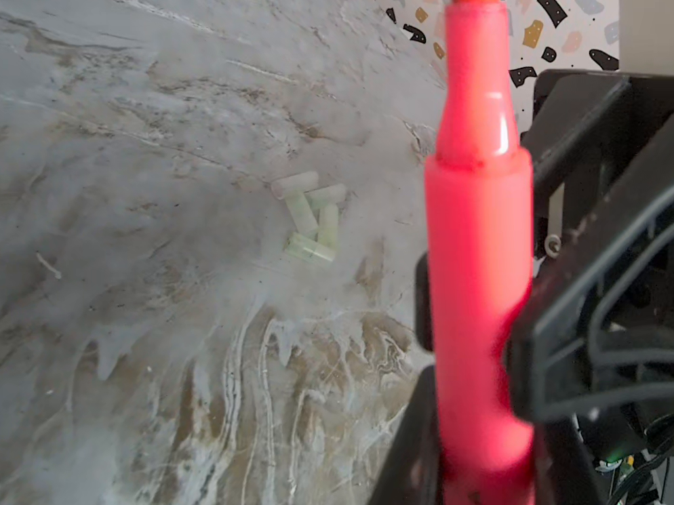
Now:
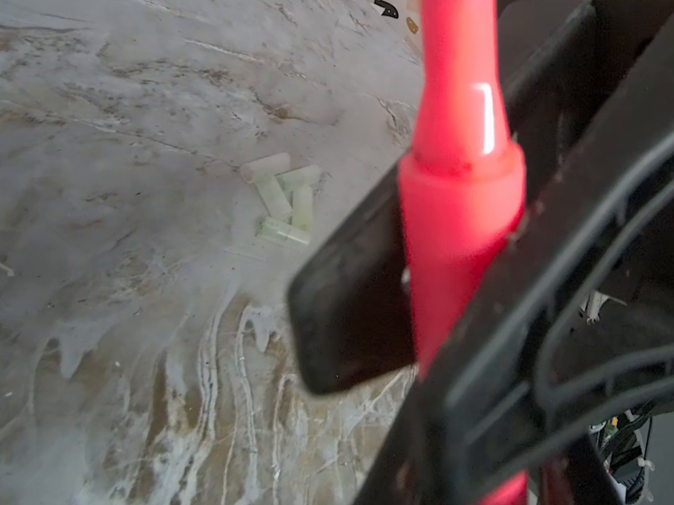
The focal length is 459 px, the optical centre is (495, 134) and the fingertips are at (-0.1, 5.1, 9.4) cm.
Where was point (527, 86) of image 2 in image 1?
[578, 140]
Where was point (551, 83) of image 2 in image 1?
[596, 140]
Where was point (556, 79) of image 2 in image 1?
[600, 137]
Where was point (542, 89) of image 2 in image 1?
[589, 143]
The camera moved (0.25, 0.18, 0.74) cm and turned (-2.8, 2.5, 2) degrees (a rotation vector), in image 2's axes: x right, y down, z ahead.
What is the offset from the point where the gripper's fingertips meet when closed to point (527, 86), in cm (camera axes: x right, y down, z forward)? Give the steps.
Match in image 1: (578, 140)
Lens distortion: small, but non-square pixels can throw off triangulation
Depth by eye ≈ 8.4 cm
Right of the camera = (x - centre x) × depth / focal length = (527 - 495) × 8.4 / 459 = 0.6 cm
Down from the camera = (y - centre y) × depth / focal length = (86 - 134) × 8.4 / 459 = -0.9 cm
From the fingertips = (right, down, depth) - fingertips = (0.6, -0.9, 8.4) - (-0.1, 5.1, 9.4) = (0.7, -6.0, -1.0) cm
Between the fingers? no
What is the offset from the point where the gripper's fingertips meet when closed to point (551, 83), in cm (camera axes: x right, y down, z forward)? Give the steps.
Match in image 1: (596, 140)
Lens distortion: small, but non-square pixels can throw off triangulation
Depth by eye ≈ 9.3 cm
Right of the camera = (x - centre x) × depth / focal length = (551 - 495) × 9.3 / 459 = 1.1 cm
Down from the camera = (y - centre y) × depth / focal length = (83 - 134) × 9.3 / 459 = -1.0 cm
From the fingertips = (right, down, depth) - fingertips = (1.1, -1.0, 9.3) - (-0.1, 5.1, 9.4) = (1.2, -6.1, -0.1) cm
Between the fingers? no
